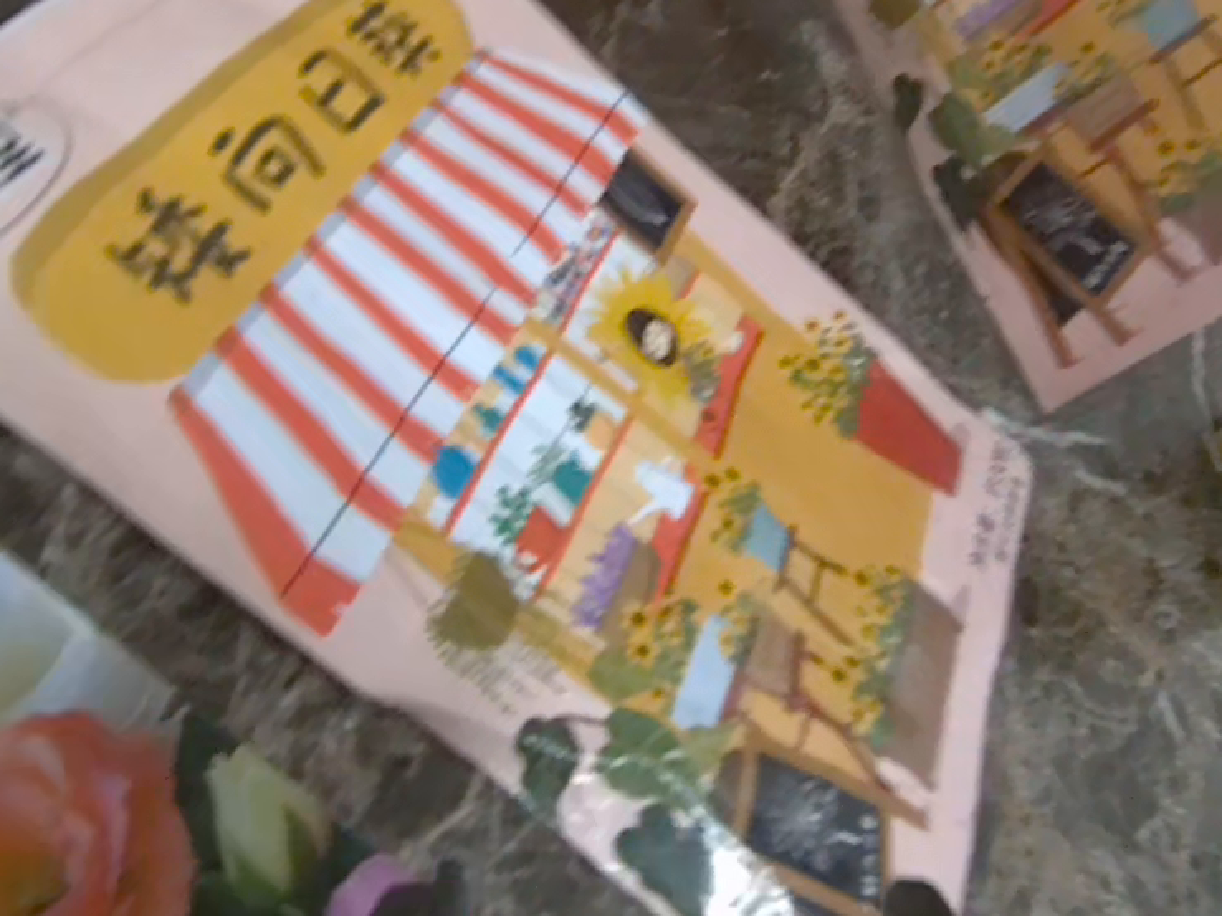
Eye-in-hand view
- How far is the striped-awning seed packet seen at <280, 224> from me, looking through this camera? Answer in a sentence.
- The estimated depth of the striped-awning seed packet seen at <280, 224> from the camera is 152 millimetres.
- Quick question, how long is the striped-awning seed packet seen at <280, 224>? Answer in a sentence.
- End to end, the striped-awning seed packet seen at <280, 224> spans about 174 millimetres.
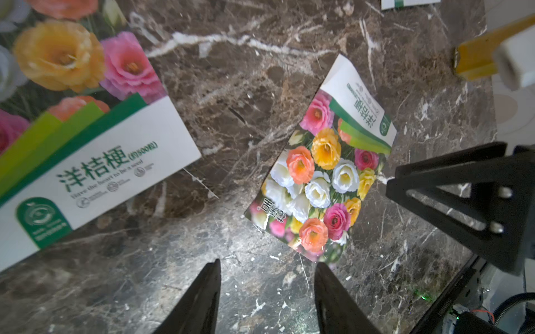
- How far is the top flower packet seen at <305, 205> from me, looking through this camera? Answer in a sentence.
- The estimated depth of the top flower packet seen at <305, 205> from the camera is 178 millimetres.
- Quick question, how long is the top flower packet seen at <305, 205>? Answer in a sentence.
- End to end, the top flower packet seen at <305, 205> spans about 170 millimetres.
